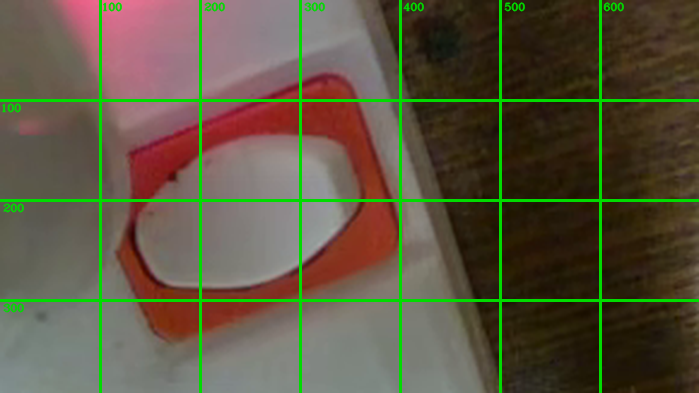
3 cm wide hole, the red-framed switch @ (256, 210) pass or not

Yes.

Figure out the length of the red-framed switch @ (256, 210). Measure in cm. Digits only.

2.2

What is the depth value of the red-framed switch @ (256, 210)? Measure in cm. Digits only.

6.0

